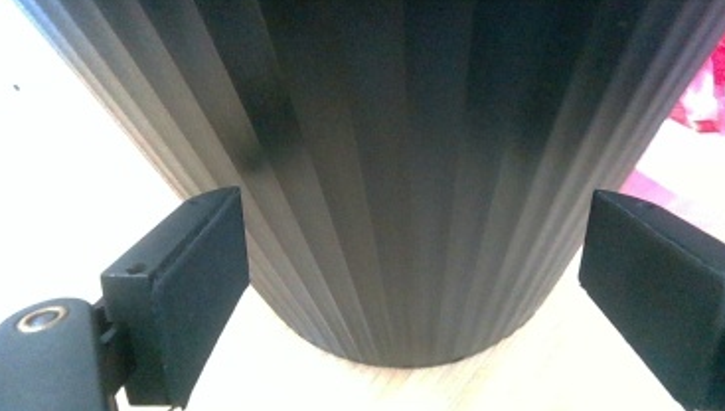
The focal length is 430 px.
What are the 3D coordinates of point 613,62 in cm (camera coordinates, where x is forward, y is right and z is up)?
(7.9, 4.8, 2.7)

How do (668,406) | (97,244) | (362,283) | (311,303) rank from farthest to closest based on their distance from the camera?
(97,244) > (668,406) > (311,303) > (362,283)

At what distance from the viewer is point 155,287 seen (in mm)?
65

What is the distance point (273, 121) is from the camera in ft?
0.26

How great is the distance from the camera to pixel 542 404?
0.642ft

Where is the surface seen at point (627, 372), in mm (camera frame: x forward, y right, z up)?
(198, 124, -78)

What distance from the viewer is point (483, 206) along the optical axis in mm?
108

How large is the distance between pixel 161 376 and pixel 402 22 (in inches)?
2.70

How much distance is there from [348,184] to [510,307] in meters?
0.11

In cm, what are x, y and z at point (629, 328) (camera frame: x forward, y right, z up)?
(8.4, 5.3, -2.5)

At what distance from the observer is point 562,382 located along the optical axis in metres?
0.20

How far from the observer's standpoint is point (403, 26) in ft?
0.23

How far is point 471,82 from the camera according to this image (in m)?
0.08

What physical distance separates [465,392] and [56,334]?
0.18m

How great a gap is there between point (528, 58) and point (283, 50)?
0.141 ft

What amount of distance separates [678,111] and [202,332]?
1.027 feet

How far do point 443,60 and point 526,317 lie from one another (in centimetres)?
16.4

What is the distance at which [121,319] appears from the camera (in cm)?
6.6

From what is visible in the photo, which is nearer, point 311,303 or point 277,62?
point 277,62

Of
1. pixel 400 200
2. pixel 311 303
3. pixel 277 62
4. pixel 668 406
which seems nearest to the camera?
pixel 277 62

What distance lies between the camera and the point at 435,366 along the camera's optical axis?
8.33 inches

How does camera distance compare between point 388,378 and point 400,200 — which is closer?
point 400,200

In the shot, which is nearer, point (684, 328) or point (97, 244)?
point (684, 328)
